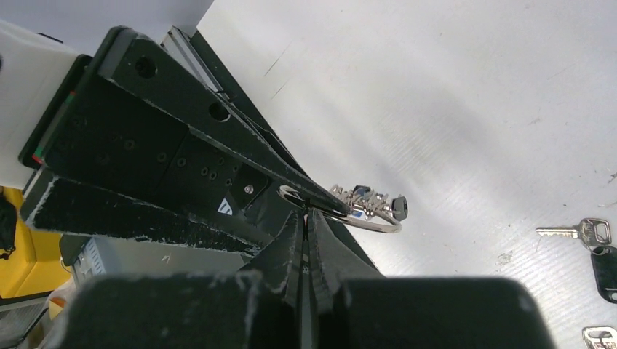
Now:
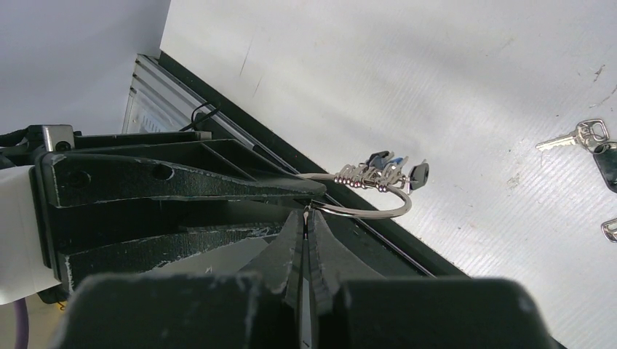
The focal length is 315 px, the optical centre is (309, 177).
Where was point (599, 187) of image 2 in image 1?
[589, 288]
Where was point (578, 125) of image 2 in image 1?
[583, 220]
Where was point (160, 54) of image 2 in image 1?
[194, 33]
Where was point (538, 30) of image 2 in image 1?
[566, 118]
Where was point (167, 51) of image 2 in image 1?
[202, 32]
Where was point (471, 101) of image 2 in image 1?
[484, 166]
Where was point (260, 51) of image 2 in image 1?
[293, 58]
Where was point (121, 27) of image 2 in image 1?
out of view
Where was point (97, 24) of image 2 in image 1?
out of view
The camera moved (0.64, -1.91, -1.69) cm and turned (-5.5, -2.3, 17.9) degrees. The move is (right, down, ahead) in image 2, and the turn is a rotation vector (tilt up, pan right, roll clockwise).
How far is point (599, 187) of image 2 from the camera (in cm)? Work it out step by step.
Match in image 1: (589, 288)
Lens distortion: small
Corrected for the turn = (589, 288) rotated by (5.5, 2.3, -17.9) degrees = (624, 165)
Shift in x = 624 − 599 = 25 px
Pixels from centre = 624 − 309 = 315 px
Depth = (focal length × move right − pixels from centre × move ahead) ÷ shift = (315 × 0.64 − 315 × (-1.69)) ÷ 25 = (201.6 − (-532.35)) ÷ 25 = 733.95 ÷ 25 = 29.4 cm
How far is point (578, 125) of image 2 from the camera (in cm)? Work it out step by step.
Match in image 1: (583, 220)
Lens distortion: small
Corrected for the turn = (583, 220) rotated by (5.5, 2.3, -17.9) degrees = (602, 99)
Shift in y = 99 − 125 = -26 px
Pixels from centre = 99 − 177 = -78 px
Depth = (focal length × move down − pixels from centre × move ahead) ÷ shift = (315 × (-1.91) − (-78) × (-1.69)) ÷ (-26) = (-601.65 − 131.82) ÷ (-26) = -733.47 ÷ (-26) = 28.2 cm
